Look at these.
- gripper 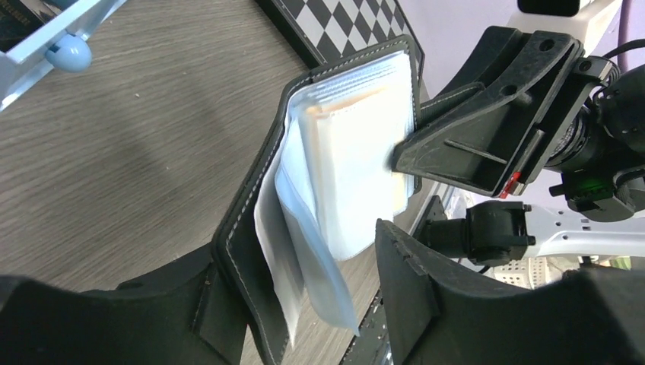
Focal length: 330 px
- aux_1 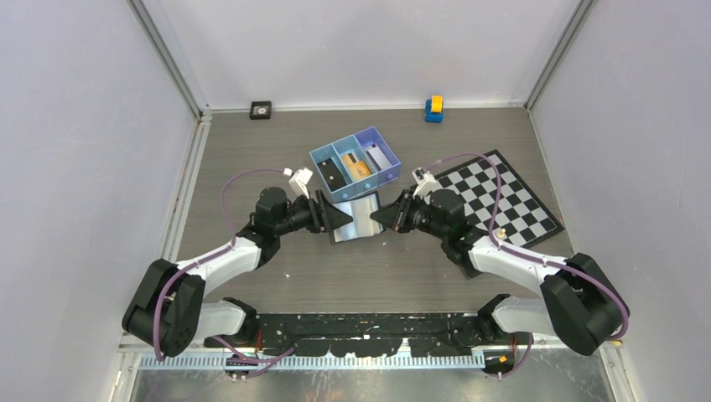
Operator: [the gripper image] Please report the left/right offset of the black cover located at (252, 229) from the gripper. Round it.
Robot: Left by 0.02 m.
